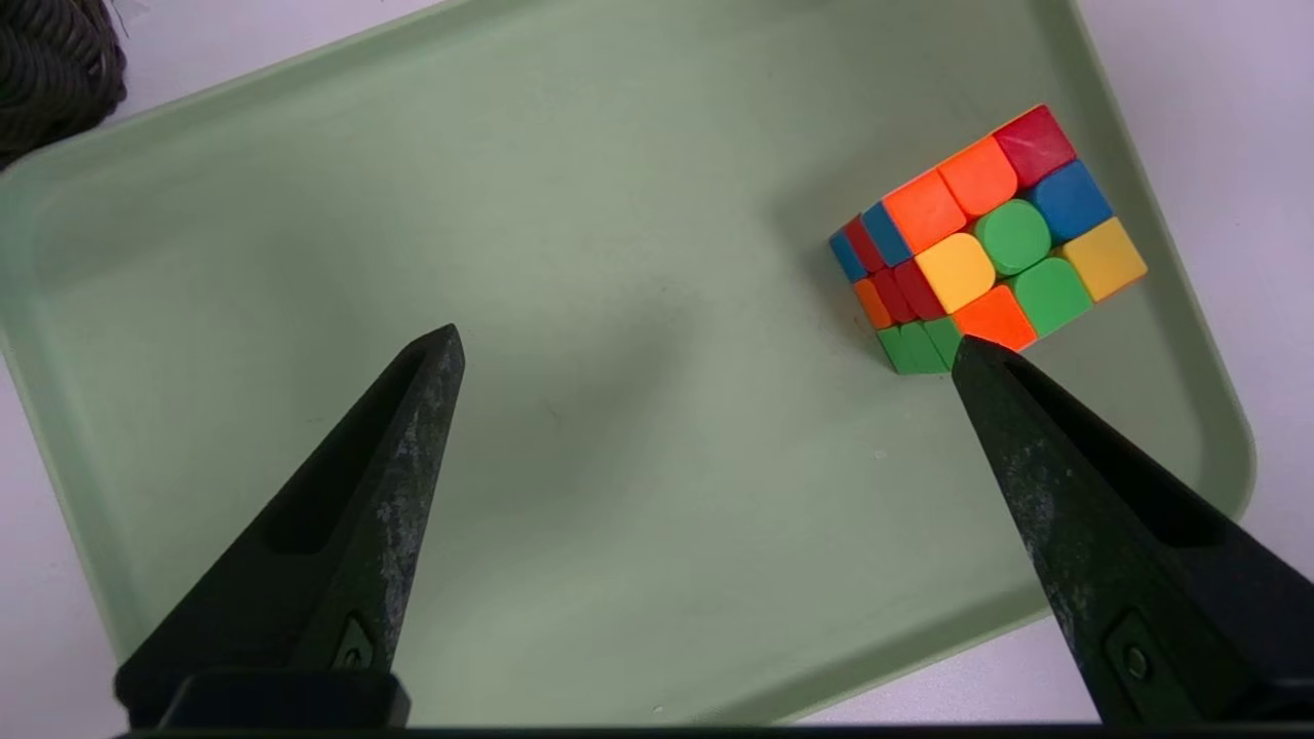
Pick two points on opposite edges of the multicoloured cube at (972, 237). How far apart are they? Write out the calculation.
Real size ≈ 5.5 cm
Edges: (932, 169), (1035, 341)
Size in pixels = √((1035 - 932)² + (341 - 169)²) = 200 px
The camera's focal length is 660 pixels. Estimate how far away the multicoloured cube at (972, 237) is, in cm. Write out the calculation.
Distance from the camera = focal length · real size / size in pixels = 660 · 5.5 / 200 = 18.1 cm
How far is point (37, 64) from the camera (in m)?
0.196
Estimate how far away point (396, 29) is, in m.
0.230
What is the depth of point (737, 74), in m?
0.238
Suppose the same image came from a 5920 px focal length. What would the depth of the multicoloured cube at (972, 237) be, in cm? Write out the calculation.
Distance from the camera = focal length · real size / size in pixels = 5920 · 5.5 / 200 = 162.8 cm
